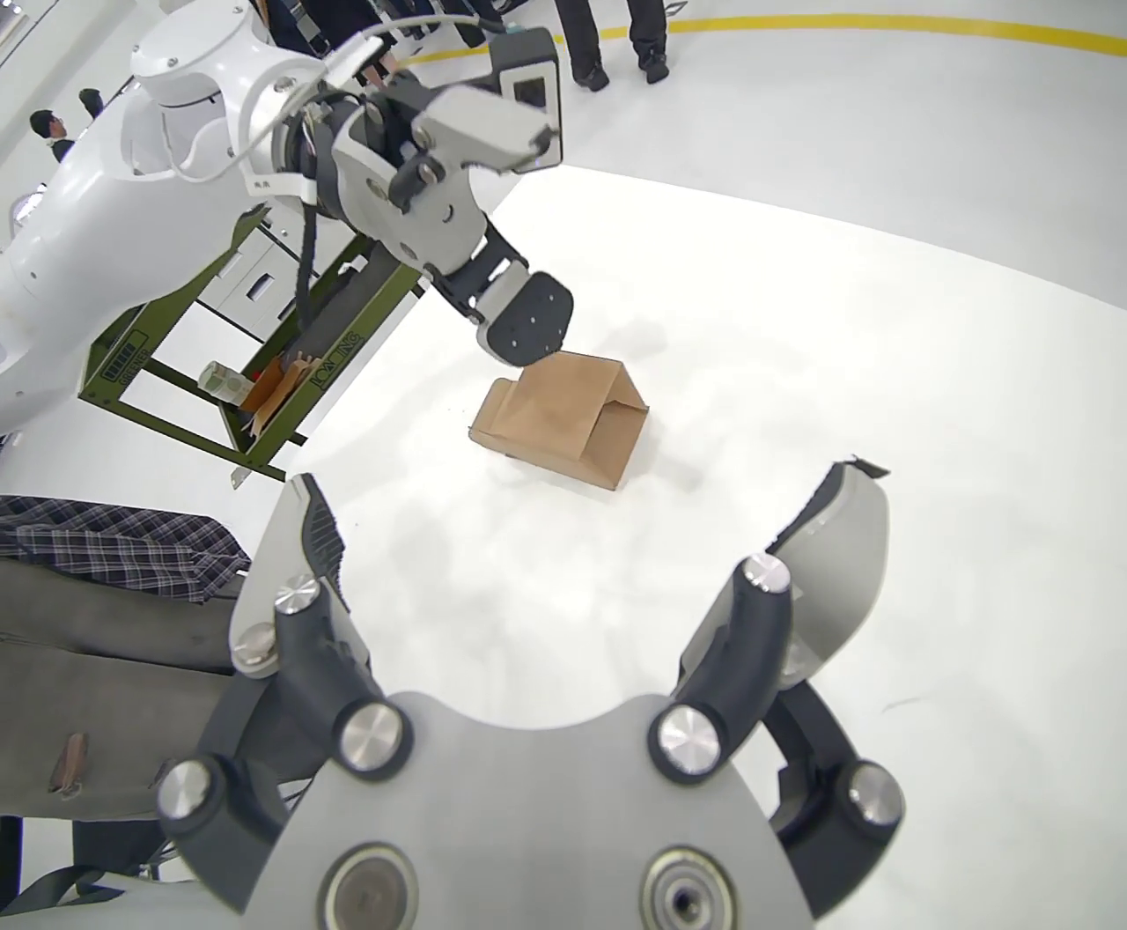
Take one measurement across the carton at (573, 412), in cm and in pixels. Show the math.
Actual span ≈ 13.7 cm
Opposite edges: (493, 384), (639, 435)
Span in pixels = √((639 − 493)² + (435 − 384)²) = 155 px
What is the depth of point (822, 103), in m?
1.180
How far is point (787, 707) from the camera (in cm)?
7.8
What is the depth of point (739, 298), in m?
0.374
